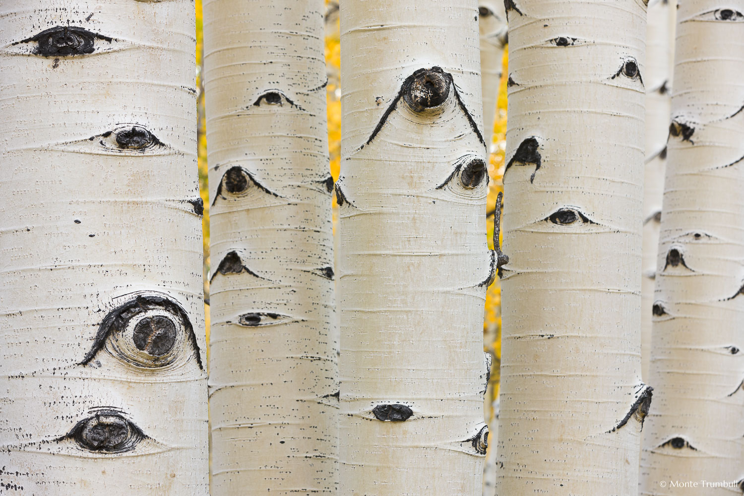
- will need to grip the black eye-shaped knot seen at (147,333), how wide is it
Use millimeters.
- Maybe 131 mm.
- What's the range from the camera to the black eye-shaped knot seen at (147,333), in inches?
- That's 54.9 in.
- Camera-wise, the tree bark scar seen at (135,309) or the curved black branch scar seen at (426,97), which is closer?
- It looks like the tree bark scar is nearer.
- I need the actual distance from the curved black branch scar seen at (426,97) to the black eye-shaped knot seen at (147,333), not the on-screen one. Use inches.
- About 23.4 in apart.
